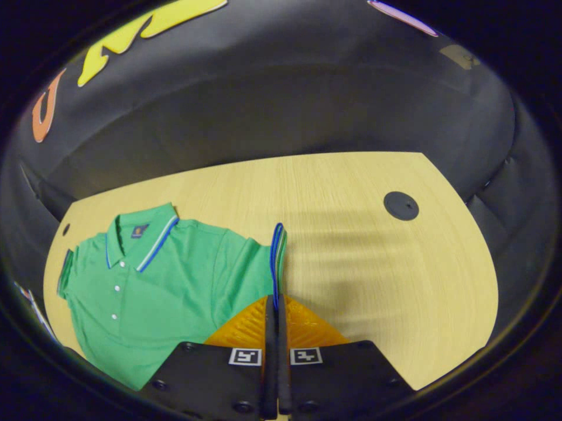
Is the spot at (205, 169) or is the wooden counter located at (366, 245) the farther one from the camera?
spot at (205, 169)
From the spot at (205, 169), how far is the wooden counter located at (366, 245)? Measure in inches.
11.7
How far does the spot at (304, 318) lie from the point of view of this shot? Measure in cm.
10.1
